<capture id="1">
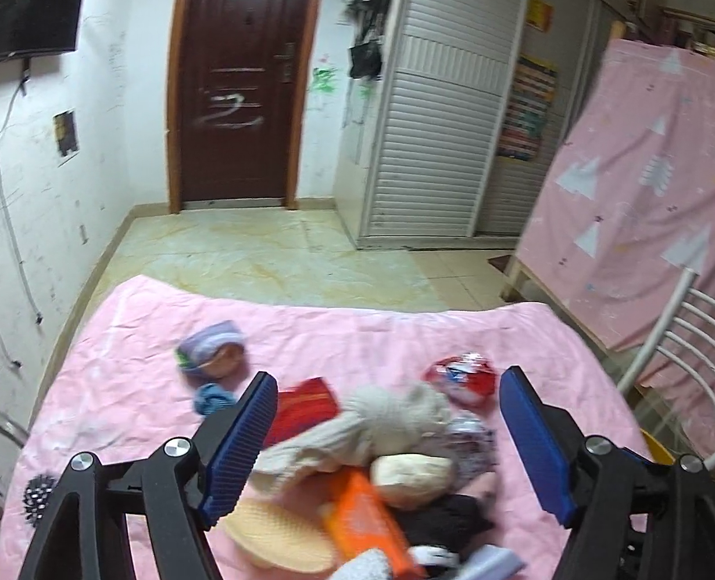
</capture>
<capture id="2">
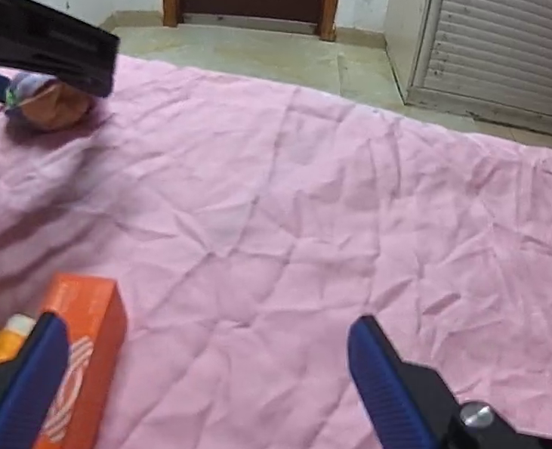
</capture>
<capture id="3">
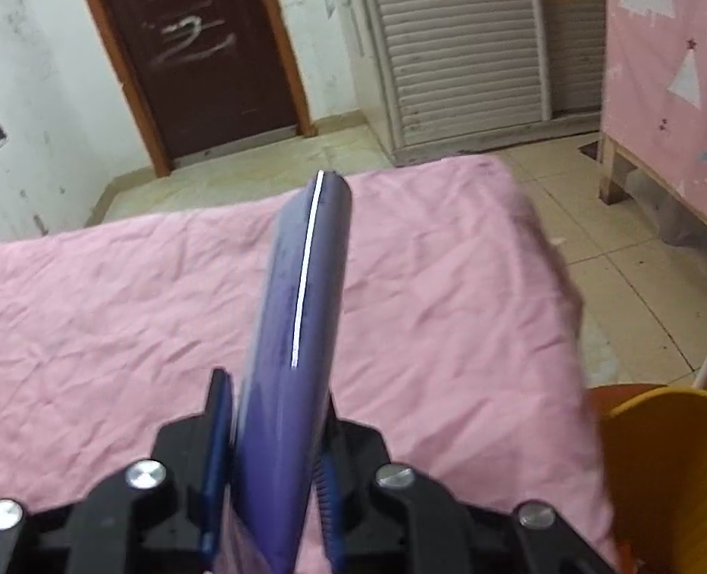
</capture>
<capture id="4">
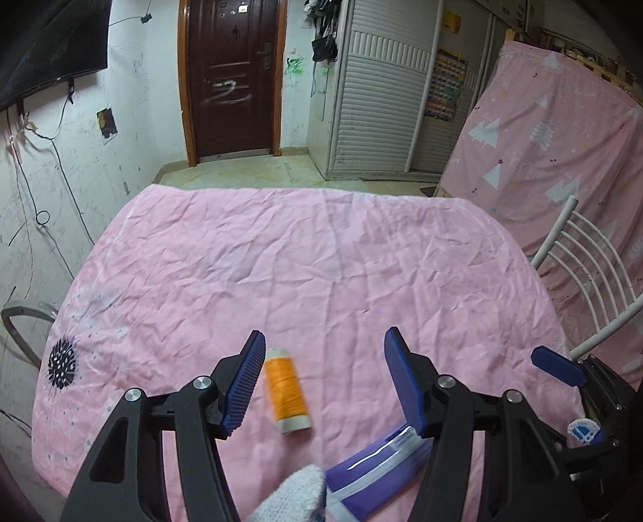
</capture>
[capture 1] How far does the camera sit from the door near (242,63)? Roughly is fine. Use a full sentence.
The distance from the camera to the door near (242,63) is 181 centimetres.
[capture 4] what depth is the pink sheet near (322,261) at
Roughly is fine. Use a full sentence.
Seen from the camera, the pink sheet near (322,261) lies at a depth of 23 centimetres.
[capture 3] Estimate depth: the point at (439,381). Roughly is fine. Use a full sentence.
The z-distance from the camera to the point at (439,381) is 19 centimetres.
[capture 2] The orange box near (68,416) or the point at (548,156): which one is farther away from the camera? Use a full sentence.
Between the orange box near (68,416) and the point at (548,156), the more distant from the lens is the point at (548,156).
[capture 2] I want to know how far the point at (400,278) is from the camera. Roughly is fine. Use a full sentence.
Measured from the camera, the point at (400,278) is 20 centimetres away.
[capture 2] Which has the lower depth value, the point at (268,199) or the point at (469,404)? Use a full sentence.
Weighing the point at (268,199) against the point at (469,404) for camera distance, the nearer is the point at (469,404).
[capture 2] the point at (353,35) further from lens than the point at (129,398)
Yes
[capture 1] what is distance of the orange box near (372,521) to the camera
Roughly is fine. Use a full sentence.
The orange box near (372,521) sits 17 centimetres from the camera.
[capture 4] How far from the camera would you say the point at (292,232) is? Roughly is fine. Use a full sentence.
The distance from the camera to the point at (292,232) is 25 centimetres.
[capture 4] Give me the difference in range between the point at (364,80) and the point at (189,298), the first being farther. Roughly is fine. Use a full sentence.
The depth offset of the point at (364,80) relative to the point at (189,298) is 112 centimetres.
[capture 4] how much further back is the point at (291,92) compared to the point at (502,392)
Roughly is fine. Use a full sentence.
How much farther the point at (291,92) is than the point at (502,392) from the camera: 159 centimetres.
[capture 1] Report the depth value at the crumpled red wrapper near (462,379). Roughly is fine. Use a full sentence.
Along the camera's viewing axis, the crumpled red wrapper near (462,379) is 30 centimetres out.
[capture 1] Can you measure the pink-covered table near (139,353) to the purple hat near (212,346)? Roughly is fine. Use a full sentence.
As the crow flies, the pink-covered table near (139,353) to the purple hat near (212,346) is 9 centimetres.
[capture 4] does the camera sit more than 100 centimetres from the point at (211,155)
Yes
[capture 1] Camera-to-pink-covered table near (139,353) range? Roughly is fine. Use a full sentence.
The depth of the pink-covered table near (139,353) is 30 centimetres.
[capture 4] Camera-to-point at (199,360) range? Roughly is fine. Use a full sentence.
Along the camera's viewing axis, the point at (199,360) is 15 centimetres out.
